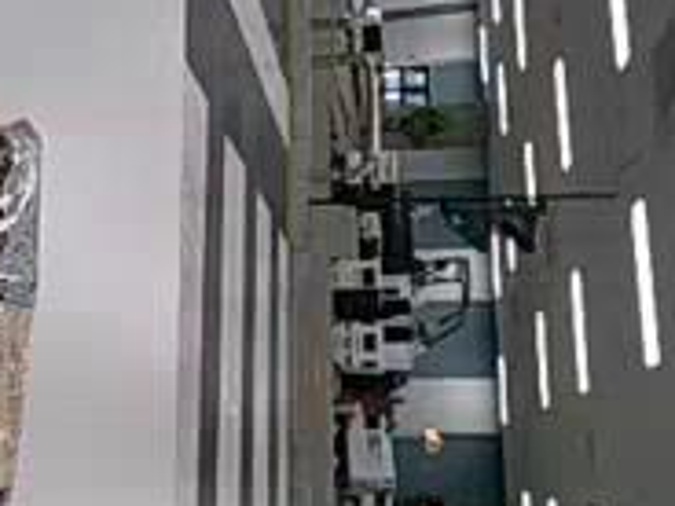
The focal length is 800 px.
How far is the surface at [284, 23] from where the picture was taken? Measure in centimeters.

686.6 cm

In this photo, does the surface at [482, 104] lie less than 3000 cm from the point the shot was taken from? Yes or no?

yes

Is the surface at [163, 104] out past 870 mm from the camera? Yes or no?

no

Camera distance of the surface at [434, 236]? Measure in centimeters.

1355.7 cm

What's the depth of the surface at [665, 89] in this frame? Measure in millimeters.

6044 mm

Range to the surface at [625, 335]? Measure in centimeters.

721.6 cm

